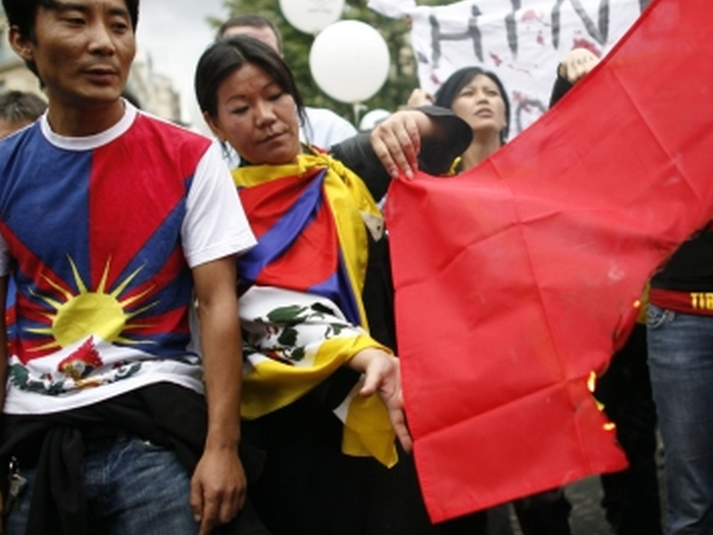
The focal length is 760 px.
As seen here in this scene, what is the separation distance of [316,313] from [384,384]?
0.27 meters

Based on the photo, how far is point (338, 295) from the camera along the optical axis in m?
2.01

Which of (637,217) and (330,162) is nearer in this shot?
(637,217)

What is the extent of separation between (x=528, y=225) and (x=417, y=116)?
585 millimetres

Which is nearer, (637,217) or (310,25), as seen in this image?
(637,217)

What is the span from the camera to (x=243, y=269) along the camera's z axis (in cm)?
204

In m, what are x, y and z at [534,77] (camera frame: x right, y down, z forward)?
(1.11, -1.19, 4.58)

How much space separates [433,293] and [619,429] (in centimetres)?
177

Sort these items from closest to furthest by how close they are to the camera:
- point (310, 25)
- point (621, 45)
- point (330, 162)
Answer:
point (621, 45)
point (330, 162)
point (310, 25)

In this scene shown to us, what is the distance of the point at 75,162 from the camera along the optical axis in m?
1.94

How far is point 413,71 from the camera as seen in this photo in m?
18.5

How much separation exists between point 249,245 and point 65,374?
0.51m

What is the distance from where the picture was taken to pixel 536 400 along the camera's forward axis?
5.09 feet

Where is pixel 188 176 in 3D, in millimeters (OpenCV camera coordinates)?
(-417, -231, 1957)

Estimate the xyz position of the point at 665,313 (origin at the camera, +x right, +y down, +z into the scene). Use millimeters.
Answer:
(981, 150, 2324)

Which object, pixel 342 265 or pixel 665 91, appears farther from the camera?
pixel 342 265

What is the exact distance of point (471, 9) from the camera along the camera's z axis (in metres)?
4.61

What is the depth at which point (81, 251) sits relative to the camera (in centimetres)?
189

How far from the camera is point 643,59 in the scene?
182 centimetres

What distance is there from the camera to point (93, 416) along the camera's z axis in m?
1.85

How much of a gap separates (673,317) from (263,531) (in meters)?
1.36

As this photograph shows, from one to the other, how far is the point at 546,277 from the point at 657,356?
35.6 inches

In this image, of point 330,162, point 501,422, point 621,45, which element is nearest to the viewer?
point 501,422
